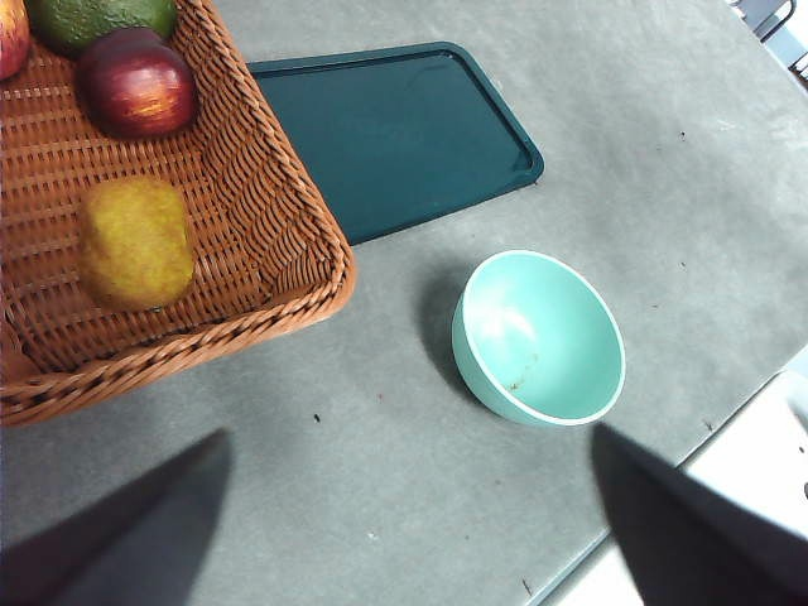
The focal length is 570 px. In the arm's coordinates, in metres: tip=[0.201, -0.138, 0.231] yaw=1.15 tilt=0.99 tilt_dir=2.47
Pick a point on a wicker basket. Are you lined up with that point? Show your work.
Wicker basket: at (272, 213)
Where the gripper would land if lowered straight down: (270, 582)
Gap right in the picture ≈ -0.033 m
Gap up in the picture ≈ 0.189 m
Picture right, in the arm's axes = (cos(yaw), sin(yaw)) = (cos(1.15), sin(1.15)) = (0.408, 0.913)
Picture up, in the arm's axes = (-sin(yaw), cos(yaw)) = (-0.913, 0.408)
Move = gap right * picture right + gap up * picture up = -0.033 * (0.408, 0.913) + 0.189 * (-0.913, 0.408) = (-0.186, 0.047) m
New position = tip + move = (0.201, -0.138) + (-0.186, 0.047) = (0.015, -0.091) m
Distance to move = sqrt((-0.186)^2 + 0.047^2) = 0.192 m
Lined up (within 0.02 m)? 0.192 >= 0.02, so no
